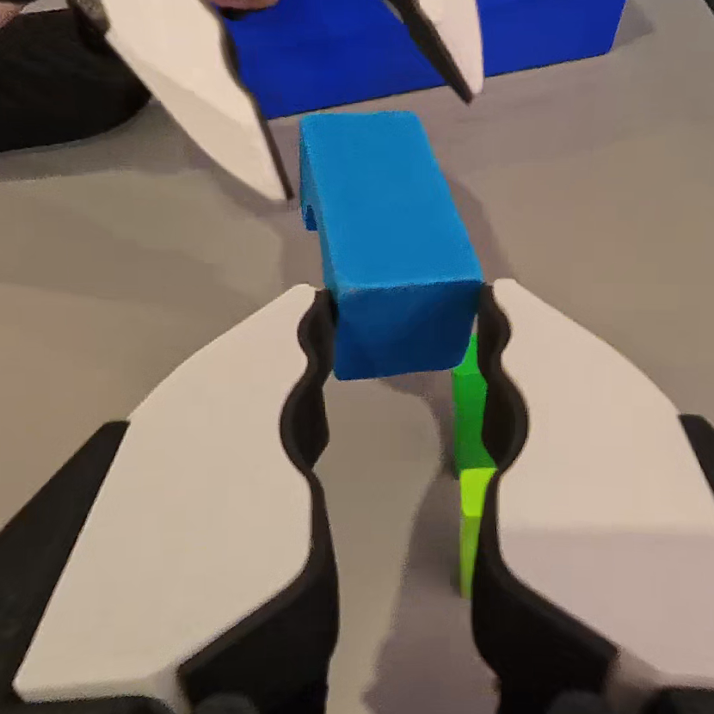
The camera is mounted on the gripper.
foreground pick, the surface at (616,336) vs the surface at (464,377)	The surface at (464,377).
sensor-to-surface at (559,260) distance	35 cm.
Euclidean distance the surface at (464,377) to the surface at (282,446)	14 cm.
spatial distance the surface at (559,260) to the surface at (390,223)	23 cm.
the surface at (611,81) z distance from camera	42 cm.
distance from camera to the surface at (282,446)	9 cm.
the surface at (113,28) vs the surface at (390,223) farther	The surface at (113,28).
